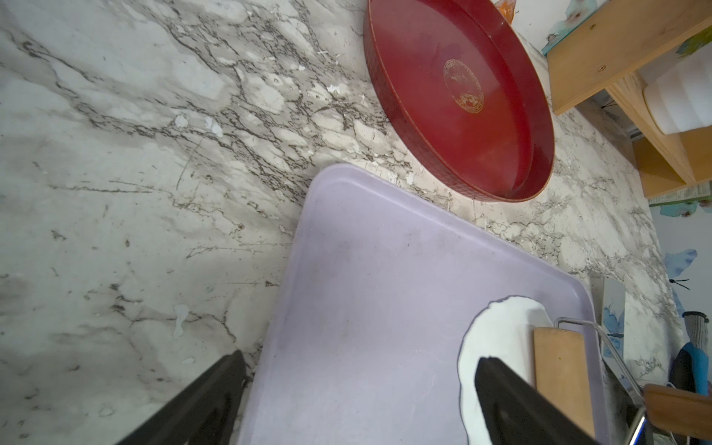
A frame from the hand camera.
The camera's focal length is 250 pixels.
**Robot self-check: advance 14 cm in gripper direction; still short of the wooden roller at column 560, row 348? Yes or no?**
No

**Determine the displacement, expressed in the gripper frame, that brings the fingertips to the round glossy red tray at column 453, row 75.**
Right 11.7 cm / up 10.6 cm / forward 29.2 cm

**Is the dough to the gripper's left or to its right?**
Right

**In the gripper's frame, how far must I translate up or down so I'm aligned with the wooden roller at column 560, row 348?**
Down 11.6 cm

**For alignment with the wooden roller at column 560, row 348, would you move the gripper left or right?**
Right

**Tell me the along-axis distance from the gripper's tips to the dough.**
About 10.6 cm

